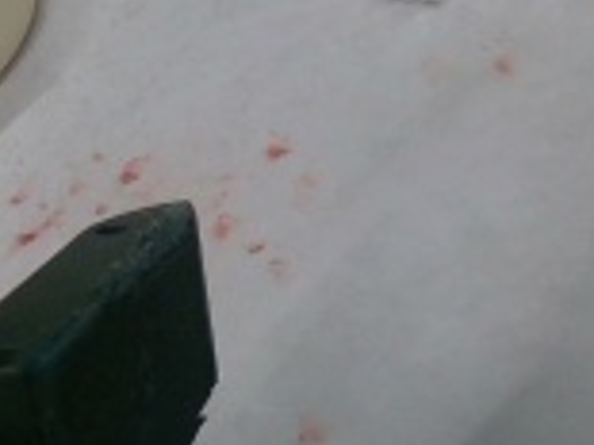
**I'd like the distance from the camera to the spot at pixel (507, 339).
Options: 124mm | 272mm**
124mm

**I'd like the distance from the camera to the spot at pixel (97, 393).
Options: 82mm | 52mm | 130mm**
82mm

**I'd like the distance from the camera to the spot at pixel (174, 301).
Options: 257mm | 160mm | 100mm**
100mm

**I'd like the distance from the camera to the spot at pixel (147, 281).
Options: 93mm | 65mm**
93mm

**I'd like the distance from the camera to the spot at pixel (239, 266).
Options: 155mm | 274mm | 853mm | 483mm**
155mm

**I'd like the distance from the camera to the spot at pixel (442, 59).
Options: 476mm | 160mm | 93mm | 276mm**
160mm

